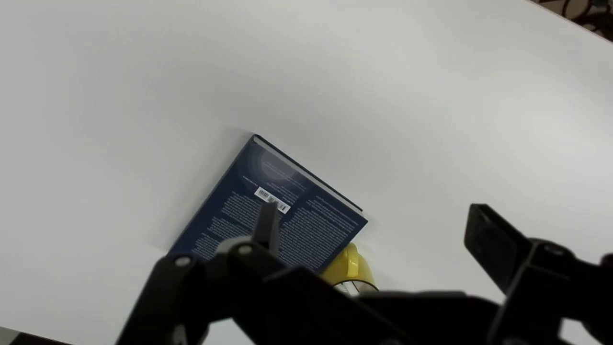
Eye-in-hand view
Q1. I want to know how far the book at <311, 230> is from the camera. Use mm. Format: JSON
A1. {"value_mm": 521}

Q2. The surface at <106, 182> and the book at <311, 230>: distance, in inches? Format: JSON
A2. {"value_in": 12.5}

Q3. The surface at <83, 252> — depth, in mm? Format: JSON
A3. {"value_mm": 572}

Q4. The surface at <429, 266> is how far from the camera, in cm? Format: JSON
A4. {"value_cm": 60.6}

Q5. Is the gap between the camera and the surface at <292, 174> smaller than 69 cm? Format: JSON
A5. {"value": true}

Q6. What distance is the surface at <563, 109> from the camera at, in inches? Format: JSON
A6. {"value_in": 20.1}

